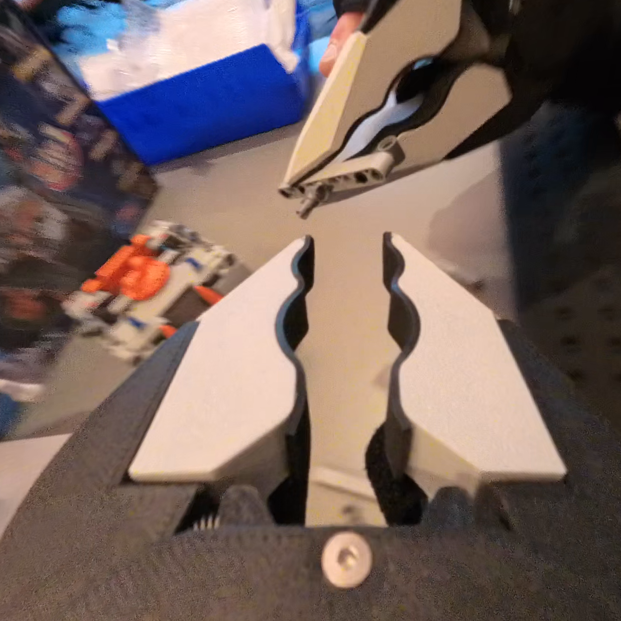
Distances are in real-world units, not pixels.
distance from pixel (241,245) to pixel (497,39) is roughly twelve inches
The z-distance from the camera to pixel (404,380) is three inches.
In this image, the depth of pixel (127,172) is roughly nineteen inches.
